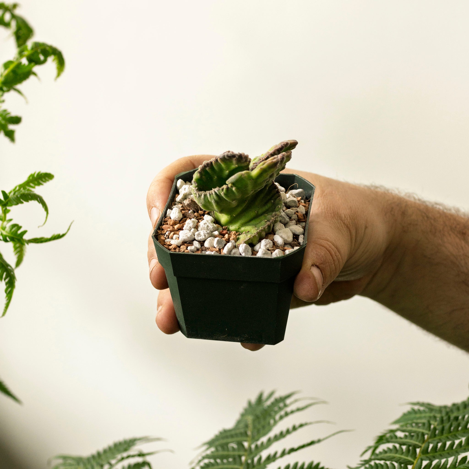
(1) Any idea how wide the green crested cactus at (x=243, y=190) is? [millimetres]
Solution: 64
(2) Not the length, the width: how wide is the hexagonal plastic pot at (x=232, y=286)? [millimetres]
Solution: 82
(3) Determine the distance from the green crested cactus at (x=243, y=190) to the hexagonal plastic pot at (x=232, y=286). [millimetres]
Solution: 60
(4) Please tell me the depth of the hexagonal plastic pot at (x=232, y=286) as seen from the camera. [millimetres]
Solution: 383
